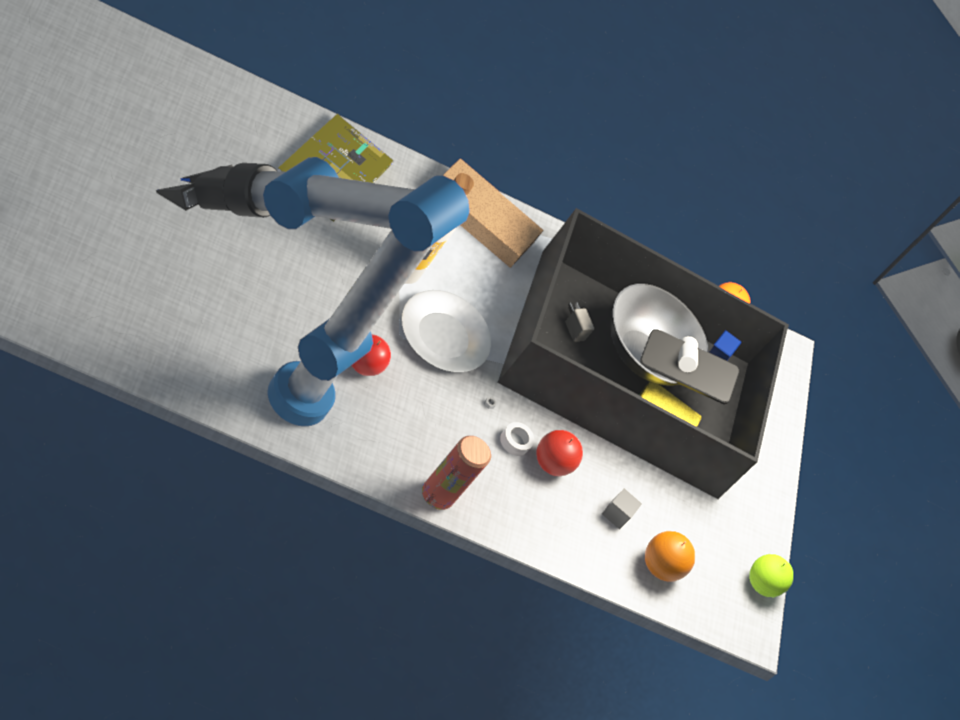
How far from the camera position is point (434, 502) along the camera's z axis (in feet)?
10.008

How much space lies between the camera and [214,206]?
2.911 meters

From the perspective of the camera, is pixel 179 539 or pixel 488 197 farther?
pixel 179 539

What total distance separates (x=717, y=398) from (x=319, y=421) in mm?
652

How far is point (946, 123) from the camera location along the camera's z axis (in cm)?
560.3

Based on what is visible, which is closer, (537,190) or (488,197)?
(488,197)

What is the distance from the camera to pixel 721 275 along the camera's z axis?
4.910 metres

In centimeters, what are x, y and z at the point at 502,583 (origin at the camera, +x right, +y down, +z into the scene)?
(4.4, 44.2, 416.1)

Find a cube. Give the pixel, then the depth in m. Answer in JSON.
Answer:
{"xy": [621, 508], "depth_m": 3.168}

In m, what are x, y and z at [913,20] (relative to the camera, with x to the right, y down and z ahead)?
(1.193, -0.934, 5.791)

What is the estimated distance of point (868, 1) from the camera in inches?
226.32

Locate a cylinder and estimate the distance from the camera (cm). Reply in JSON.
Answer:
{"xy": [688, 355], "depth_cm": 328.6}

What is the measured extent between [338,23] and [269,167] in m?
1.993

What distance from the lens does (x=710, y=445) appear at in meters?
3.224

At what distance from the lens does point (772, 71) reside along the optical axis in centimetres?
540.3

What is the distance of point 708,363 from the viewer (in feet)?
10.894

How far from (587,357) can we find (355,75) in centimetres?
159.8

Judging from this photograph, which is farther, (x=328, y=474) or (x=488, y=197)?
(x=488, y=197)

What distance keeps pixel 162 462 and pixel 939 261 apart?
7.272 feet
